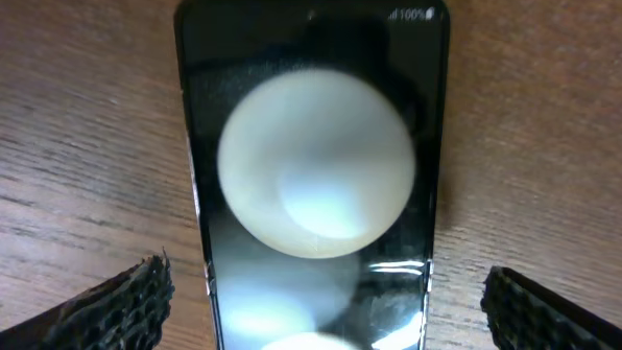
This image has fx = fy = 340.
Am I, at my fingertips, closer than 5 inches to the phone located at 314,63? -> yes
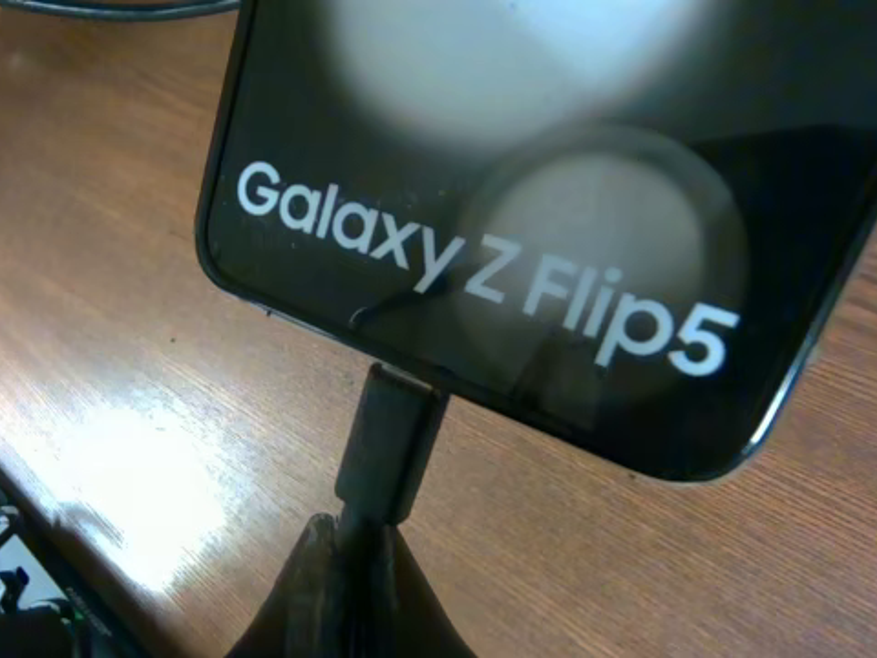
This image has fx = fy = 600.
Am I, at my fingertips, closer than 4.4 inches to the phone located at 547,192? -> yes
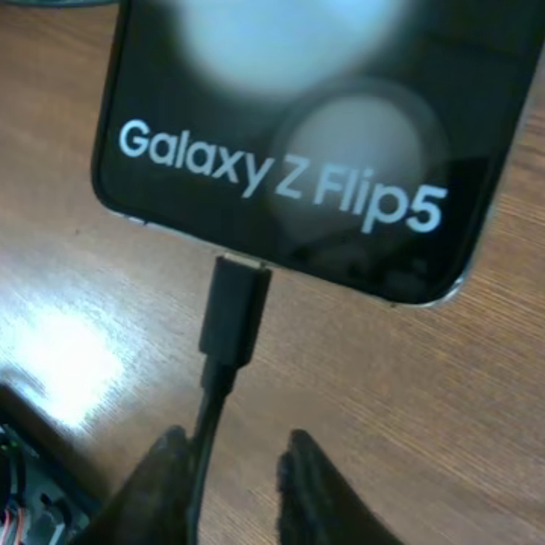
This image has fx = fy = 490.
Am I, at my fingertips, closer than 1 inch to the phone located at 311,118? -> no
